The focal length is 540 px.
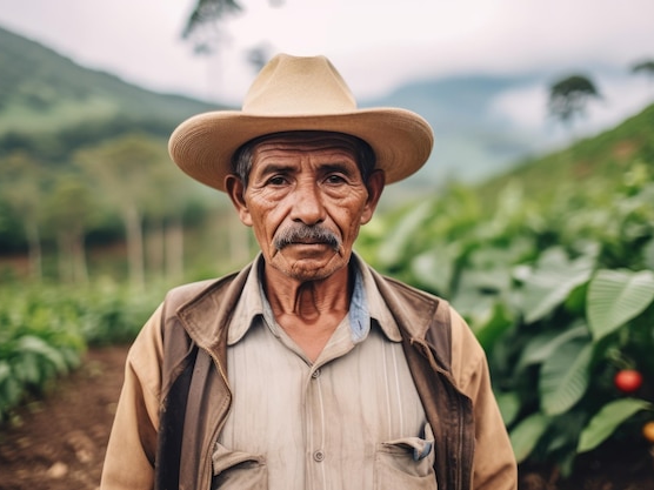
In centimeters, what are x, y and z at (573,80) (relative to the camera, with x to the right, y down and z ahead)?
(2172, -1452, 4828)

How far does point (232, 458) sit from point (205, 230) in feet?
116

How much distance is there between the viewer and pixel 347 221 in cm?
165

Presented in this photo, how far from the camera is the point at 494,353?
3.20m

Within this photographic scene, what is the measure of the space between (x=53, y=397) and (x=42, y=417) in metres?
0.38

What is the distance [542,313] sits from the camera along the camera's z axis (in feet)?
9.21

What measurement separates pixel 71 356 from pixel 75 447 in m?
1.24

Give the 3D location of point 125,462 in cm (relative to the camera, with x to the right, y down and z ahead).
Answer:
(-57, 62, 153)

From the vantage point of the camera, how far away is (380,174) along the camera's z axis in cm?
188

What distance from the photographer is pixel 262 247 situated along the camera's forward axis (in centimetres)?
168

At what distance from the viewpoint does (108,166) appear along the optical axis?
3470 cm

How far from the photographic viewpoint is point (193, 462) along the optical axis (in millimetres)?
1465

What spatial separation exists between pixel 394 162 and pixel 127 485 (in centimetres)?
132

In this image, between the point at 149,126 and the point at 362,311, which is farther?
the point at 149,126

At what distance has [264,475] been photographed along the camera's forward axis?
145cm

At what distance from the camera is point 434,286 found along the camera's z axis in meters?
4.20

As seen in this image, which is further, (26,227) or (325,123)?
(26,227)

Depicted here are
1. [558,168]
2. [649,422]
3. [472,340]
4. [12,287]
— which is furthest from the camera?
[558,168]

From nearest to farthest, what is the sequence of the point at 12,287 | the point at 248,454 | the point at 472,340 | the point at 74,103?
the point at 248,454 < the point at 472,340 < the point at 12,287 < the point at 74,103

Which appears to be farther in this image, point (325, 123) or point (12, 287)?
point (12, 287)

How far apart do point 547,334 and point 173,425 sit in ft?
7.32

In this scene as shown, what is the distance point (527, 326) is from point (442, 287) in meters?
0.97

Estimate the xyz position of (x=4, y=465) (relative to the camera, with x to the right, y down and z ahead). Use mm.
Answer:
(-1621, 1110, 2693)
